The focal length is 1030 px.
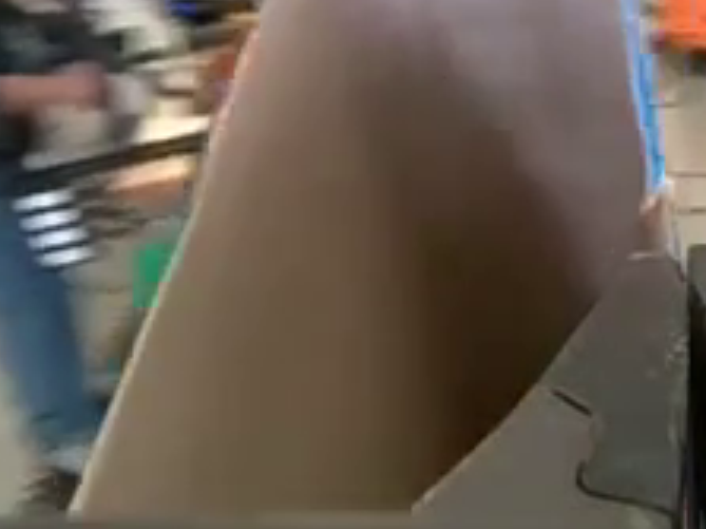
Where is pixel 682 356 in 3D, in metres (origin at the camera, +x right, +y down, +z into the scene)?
(0.026, 0.007, 0.079)

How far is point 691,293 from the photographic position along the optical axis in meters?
0.090

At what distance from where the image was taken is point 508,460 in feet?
0.214

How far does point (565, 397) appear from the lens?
7.3cm

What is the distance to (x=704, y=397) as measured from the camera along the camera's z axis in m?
0.083

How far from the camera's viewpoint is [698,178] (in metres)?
3.664

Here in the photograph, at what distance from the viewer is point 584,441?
0.066m

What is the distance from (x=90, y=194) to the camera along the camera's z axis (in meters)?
2.468

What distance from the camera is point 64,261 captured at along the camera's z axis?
254.0 cm

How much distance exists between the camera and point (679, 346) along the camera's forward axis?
8.0 cm
